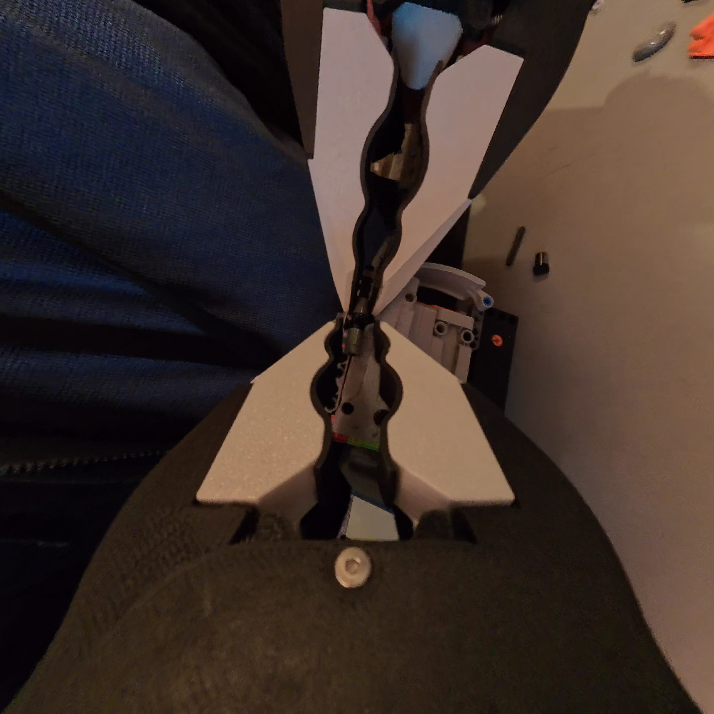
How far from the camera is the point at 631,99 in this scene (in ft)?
0.68

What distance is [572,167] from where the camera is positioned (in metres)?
0.23

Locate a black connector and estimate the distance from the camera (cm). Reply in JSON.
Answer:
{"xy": [541, 263], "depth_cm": 21.2}

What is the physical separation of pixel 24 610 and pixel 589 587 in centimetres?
26.2

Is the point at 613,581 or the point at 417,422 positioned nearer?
the point at 613,581

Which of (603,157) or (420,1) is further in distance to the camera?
(603,157)

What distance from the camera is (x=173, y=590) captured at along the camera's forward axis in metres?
0.05

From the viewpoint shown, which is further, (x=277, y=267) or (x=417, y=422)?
(x=277, y=267)

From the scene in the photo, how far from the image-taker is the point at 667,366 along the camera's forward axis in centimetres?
15.3

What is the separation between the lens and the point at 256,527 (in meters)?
0.06

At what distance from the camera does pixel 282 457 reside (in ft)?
0.23

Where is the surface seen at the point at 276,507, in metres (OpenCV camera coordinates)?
(-0.017, 0.031, 0.064)

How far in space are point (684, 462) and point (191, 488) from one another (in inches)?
7.72

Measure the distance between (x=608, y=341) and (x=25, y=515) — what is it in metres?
0.30

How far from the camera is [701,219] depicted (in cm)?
16.0

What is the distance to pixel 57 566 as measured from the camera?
0.541ft

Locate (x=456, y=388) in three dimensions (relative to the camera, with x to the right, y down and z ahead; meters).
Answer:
(0.030, 0.009, 0.093)

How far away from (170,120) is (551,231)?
0.25 meters

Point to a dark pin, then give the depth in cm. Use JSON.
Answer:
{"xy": [515, 245], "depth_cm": 23.6}
